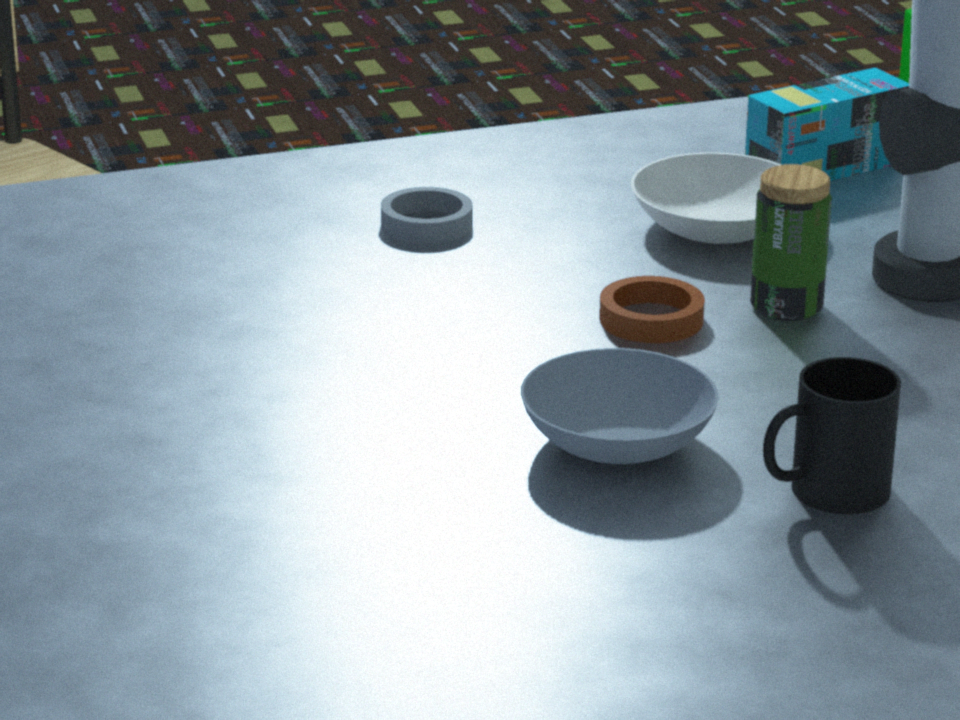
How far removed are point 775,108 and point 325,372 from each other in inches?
25.45

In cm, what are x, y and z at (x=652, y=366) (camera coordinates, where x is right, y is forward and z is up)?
(15.5, 218.7, -0.6)

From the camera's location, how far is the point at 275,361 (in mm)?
2275

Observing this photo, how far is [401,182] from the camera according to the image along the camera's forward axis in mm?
2662

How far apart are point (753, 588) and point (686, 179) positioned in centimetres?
77.9

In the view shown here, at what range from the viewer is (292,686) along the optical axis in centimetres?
180.1

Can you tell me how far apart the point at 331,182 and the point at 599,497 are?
2.403 ft

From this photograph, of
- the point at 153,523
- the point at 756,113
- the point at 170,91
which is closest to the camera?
the point at 153,523

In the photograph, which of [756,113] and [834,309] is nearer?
[834,309]

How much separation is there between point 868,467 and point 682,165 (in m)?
0.677

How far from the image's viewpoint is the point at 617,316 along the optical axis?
2316mm

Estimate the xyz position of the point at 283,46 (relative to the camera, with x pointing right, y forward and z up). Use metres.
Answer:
(-0.461, 5.708, 0.736)

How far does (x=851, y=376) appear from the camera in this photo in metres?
2.061

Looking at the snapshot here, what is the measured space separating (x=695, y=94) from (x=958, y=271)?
3.097 m

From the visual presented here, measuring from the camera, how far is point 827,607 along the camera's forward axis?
6.238 feet

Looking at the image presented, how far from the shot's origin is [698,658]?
1.837m

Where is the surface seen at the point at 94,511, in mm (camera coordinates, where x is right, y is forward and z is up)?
(-321, 2027, -126)

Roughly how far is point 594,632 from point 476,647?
0.093 meters

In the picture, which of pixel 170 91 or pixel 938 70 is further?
pixel 170 91

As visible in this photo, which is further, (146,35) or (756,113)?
(146,35)

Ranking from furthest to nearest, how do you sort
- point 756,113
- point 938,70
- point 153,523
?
point 756,113, point 938,70, point 153,523

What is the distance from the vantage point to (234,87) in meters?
5.464

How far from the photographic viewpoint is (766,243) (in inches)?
91.59
